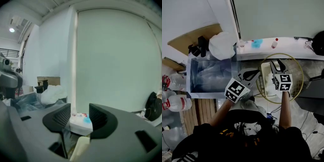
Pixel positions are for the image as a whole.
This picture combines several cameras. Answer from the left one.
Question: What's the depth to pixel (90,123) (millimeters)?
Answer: ~519 millimeters

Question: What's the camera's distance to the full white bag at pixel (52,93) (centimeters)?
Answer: ~33.8 centimeters

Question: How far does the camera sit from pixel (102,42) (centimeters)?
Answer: ~46.0 centimeters

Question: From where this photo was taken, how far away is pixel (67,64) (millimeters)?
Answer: ~448 millimeters

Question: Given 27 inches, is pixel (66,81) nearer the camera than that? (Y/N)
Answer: Y

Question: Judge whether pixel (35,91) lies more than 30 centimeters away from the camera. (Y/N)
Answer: Y

